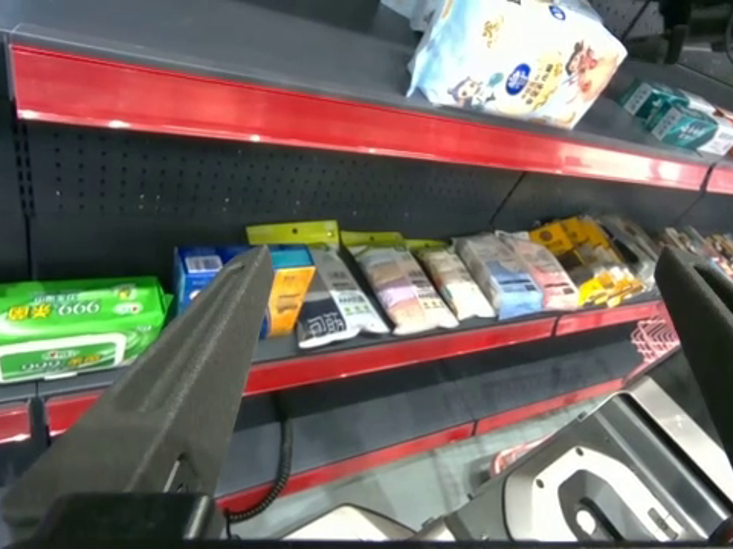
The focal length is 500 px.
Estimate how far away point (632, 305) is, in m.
1.259
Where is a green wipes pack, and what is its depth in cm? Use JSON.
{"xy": [28, 330], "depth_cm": 51.7}
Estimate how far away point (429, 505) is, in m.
1.228
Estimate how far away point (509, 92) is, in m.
0.479
